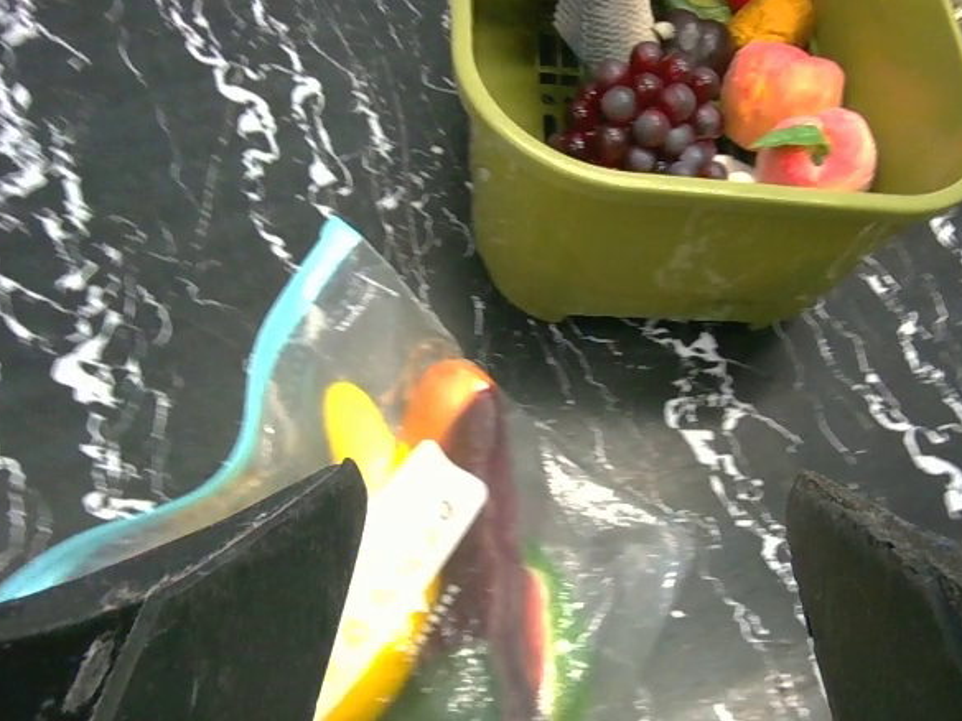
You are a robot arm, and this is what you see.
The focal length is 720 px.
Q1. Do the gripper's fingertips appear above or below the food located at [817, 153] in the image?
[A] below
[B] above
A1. A

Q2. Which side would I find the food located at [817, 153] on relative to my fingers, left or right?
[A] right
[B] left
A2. A

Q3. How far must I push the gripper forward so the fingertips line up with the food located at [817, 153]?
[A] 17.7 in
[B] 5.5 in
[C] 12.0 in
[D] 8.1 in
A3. C

